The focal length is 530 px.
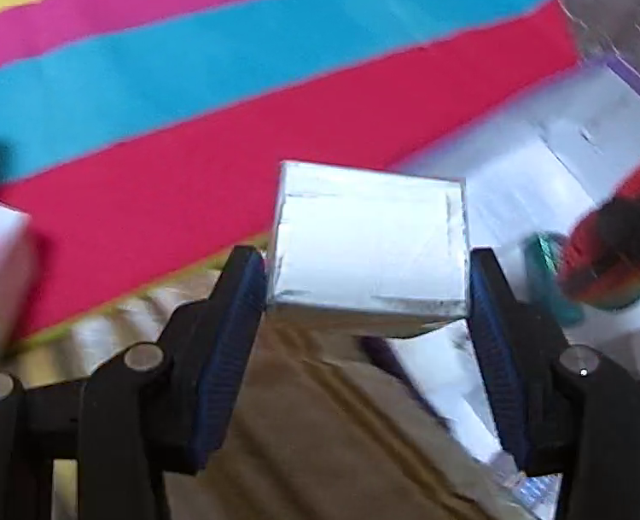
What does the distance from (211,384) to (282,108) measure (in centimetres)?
18.7

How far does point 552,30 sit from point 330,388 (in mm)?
318

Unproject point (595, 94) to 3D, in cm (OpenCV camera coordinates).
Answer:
(22.3, -12.5, 36.6)

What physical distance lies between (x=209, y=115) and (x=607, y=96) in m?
0.315

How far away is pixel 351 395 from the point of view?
165 mm

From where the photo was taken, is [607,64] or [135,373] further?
[607,64]

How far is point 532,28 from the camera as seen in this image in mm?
334

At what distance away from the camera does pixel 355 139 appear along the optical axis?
0.825 feet

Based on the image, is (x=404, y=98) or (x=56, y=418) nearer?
(x=56, y=418)

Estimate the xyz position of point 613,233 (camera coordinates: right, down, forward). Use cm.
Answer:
(10.3, -0.5, 16.5)

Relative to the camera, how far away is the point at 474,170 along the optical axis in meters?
0.384

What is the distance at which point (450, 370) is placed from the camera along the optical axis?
1.006 feet

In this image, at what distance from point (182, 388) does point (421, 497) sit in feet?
0.293

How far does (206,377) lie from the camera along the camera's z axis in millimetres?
85

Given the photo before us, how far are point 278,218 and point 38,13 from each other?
0.215 metres

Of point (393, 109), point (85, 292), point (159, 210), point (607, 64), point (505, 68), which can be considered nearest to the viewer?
point (85, 292)

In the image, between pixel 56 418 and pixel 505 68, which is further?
pixel 505 68

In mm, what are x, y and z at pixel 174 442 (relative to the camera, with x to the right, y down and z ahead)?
(-22, 29, 75)

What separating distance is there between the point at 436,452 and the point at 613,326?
0.288 m

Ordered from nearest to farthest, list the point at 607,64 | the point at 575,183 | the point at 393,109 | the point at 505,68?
1. the point at 393,109
2. the point at 505,68
3. the point at 607,64
4. the point at 575,183

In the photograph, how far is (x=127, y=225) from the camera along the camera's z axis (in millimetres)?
205

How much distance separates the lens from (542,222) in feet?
1.307

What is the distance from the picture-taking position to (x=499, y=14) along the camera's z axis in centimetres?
33.0
